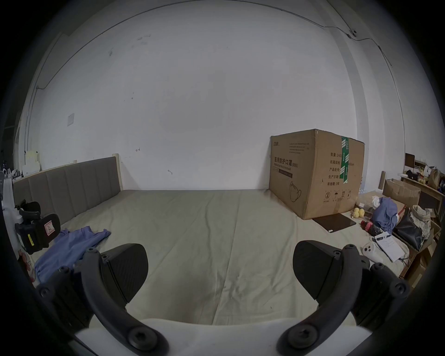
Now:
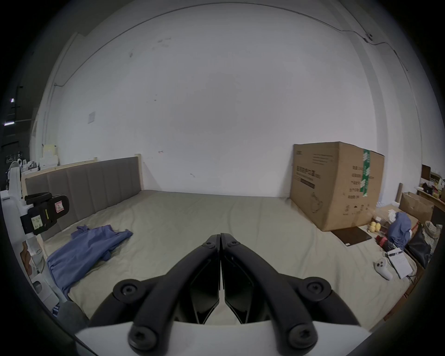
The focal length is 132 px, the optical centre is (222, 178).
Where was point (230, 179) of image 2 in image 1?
[208, 174]
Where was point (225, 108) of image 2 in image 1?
[201, 103]
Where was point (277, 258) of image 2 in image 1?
[256, 248]
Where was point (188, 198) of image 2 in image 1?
[166, 196]
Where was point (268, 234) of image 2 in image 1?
[247, 225]
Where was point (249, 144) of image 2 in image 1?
[225, 138]
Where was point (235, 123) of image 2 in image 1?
[211, 117]
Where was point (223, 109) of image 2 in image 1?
[199, 104]
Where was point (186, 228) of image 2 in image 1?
[163, 224]
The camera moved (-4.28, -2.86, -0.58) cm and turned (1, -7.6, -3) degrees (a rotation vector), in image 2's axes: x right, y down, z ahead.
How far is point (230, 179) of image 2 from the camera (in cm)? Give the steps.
In image 1: (208, 174)
Lens distortion: small
With the camera's turn undone = (208, 174) rotated by (-1, 7.6, 3) degrees = (226, 176)
Shift in x = 226 - 230 = -4 px, too small to triangulate
Depth by eye ~ 117.6 cm
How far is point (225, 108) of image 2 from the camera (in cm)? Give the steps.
In image 1: (201, 103)
Lens distortion: too large to triangulate
Depth by eye ~ 105.4 cm
